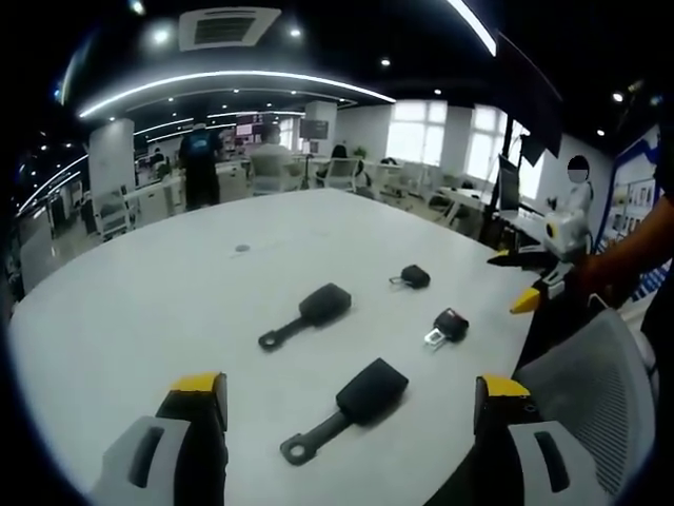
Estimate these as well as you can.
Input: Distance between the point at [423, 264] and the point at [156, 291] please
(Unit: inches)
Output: Roughly 24.7 in in a straight line.
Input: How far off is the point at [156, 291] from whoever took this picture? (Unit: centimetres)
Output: I'd say 34.4 cm.
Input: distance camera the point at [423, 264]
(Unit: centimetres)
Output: It's 53.3 cm away.
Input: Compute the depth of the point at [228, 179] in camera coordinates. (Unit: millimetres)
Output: Somewhere near 2685 mm.
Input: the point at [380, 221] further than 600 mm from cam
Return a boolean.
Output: true
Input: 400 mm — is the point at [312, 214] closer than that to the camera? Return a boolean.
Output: false
